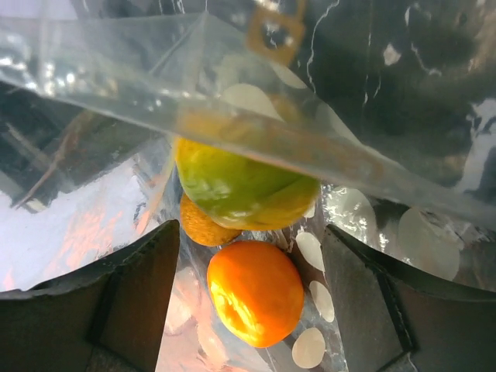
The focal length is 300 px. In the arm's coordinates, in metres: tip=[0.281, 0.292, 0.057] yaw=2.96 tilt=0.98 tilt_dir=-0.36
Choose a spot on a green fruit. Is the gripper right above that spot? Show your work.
Green fruit: pixel (239, 190)
Where the gripper would land: (317, 192)
Offset right in the image ≈ 0.004 m
Offset up in the image ≈ 0.031 m
Image right, in the arm's axes = (cos(yaw), sin(yaw)) = (cos(2.96), sin(2.96)) = (-0.984, 0.181)
Image up, in the arm's axes = (-sin(yaw), cos(yaw)) = (-0.181, -0.984)
Move = offset right × image right + offset up × image up = 0.004 × (-0.984, 0.181) + 0.031 × (-0.181, -0.984) = (-0.010, -0.030) m
Target = tip + move = (0.281, 0.292) + (-0.010, -0.030) = (0.271, 0.262) m
Distance to move = √((-0.010)² + (-0.030)²) = 0.032 m
Lined up (within 0.02 m)? 0.032 ≥ 0.02, so no
